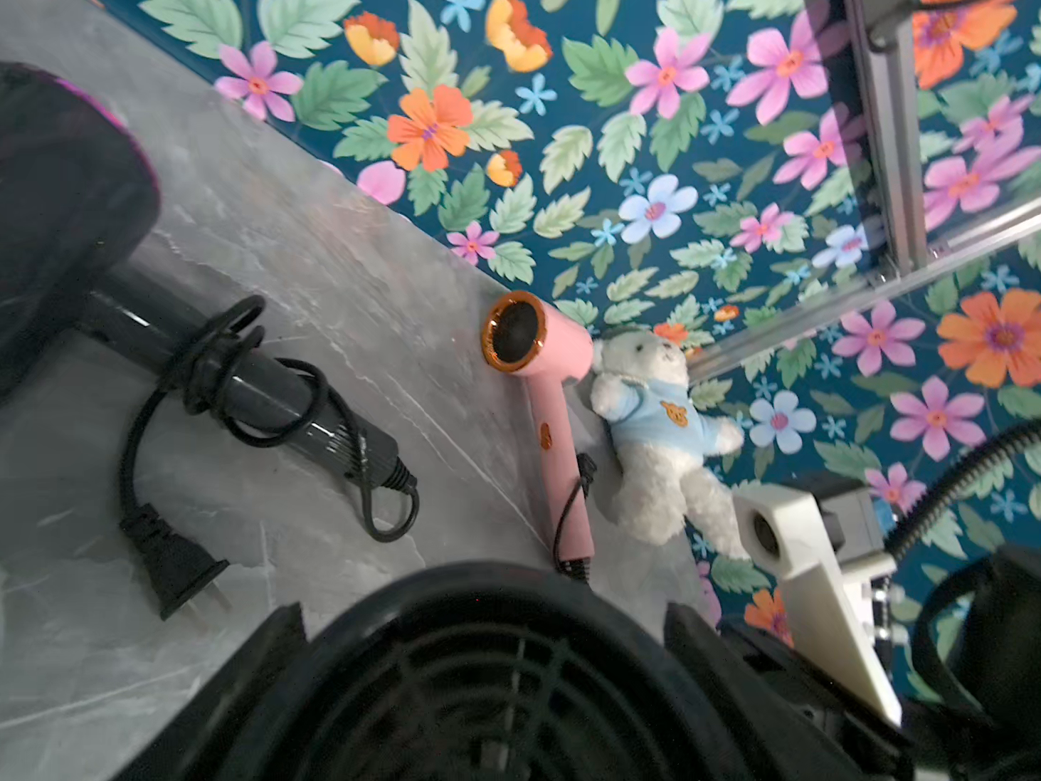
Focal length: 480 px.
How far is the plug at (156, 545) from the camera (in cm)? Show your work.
Real size ~ 4.1 cm
Edge pixels: (131, 515), (196, 593)
Size in pixels = sqrt((196 - 131)**2 + (593 - 515)**2) = 102 px
Distance = focal length * real size / size in pixels = 480 * 4.1 / 102 = 19.3 cm
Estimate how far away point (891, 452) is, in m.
0.64
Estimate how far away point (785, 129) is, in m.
0.47
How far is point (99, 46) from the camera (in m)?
0.29
